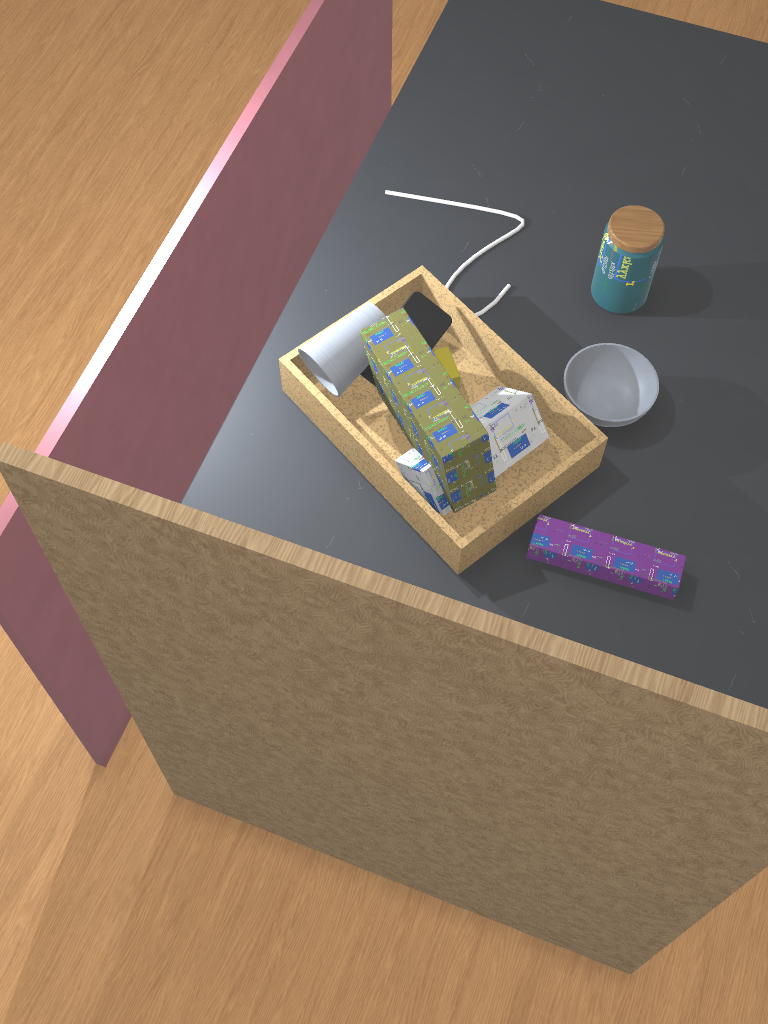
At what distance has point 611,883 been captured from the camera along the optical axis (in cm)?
158.6

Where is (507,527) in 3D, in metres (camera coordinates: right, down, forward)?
(0.162, 0.020, 1.598)

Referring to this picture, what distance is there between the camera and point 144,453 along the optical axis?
73.36 inches

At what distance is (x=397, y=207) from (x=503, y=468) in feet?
1.73

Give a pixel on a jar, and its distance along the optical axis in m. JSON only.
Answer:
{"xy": [627, 259], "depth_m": 1.696}

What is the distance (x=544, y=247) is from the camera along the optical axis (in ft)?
6.13

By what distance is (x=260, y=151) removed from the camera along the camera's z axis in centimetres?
191.6

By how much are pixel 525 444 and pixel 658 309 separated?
355 mm

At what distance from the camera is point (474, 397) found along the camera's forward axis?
1731mm

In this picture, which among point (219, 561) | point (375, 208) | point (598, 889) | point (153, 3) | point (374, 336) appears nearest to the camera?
point (219, 561)

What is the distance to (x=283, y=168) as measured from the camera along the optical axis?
2042 millimetres

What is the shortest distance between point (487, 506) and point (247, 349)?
70.8cm

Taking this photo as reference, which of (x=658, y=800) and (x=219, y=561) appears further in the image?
(x=658, y=800)

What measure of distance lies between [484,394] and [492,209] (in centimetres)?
34.6

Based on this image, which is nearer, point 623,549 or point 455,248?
point 623,549

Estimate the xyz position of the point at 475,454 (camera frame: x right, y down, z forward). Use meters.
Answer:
(0.111, -0.070, 1.481)

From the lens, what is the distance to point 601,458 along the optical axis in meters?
1.66

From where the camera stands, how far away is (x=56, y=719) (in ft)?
7.27
